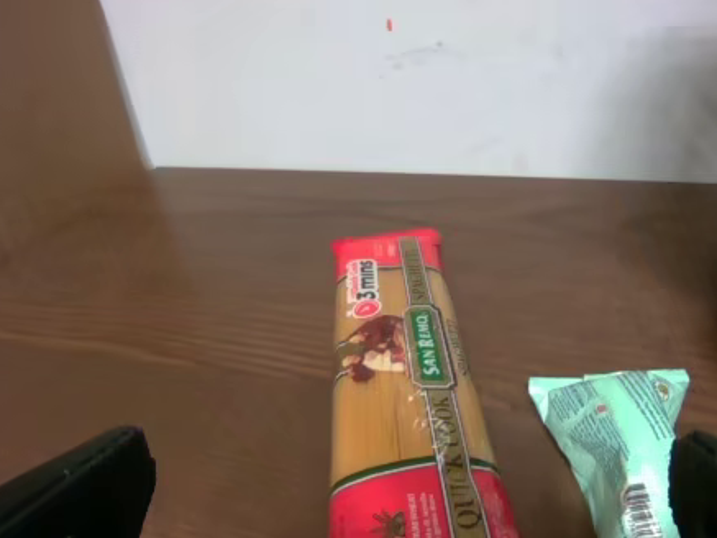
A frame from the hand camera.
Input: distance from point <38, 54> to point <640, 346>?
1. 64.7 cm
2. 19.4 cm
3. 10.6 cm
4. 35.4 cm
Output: 1. 64.7 cm
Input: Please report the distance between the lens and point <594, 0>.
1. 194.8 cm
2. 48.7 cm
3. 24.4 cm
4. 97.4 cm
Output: 2. 48.7 cm
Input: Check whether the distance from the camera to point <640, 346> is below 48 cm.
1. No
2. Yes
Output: 2. Yes
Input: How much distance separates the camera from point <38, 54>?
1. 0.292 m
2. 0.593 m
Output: 2. 0.593 m
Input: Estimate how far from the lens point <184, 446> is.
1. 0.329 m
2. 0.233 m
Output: 1. 0.329 m
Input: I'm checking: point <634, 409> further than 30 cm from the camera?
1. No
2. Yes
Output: 1. No
